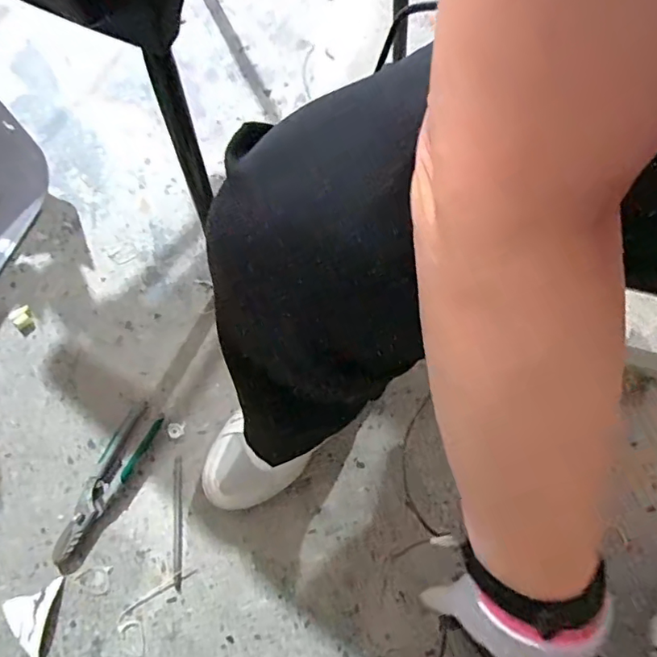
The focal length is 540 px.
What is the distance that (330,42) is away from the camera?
907mm

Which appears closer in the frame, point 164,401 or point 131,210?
point 164,401

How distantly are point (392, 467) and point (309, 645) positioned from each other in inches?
8.47

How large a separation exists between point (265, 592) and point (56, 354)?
39.5 cm

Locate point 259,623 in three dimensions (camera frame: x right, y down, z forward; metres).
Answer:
(-0.077, 0.330, 0.608)

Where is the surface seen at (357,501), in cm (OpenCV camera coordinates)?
(3.5, 20.9, 65.6)

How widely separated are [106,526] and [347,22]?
0.87 m

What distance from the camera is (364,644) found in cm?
60.0

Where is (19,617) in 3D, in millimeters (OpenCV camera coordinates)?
(-337, 316, 597)

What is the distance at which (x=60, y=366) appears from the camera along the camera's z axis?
694 mm

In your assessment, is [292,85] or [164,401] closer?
[164,401]

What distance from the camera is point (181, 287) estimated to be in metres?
0.74

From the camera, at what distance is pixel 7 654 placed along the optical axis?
0.59m

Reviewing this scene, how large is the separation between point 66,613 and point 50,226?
492 mm

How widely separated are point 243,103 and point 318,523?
643mm

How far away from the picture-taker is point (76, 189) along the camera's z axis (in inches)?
30.84

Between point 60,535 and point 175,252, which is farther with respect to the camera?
point 175,252

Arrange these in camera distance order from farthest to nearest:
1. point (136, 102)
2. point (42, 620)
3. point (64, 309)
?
point (136, 102) → point (64, 309) → point (42, 620)

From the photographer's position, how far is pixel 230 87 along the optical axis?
0.87 m

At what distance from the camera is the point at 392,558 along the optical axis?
62.8 centimetres

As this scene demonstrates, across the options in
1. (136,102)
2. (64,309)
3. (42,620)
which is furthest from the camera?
(136,102)

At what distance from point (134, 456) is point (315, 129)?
50.6cm

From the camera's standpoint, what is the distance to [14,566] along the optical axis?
61.6cm
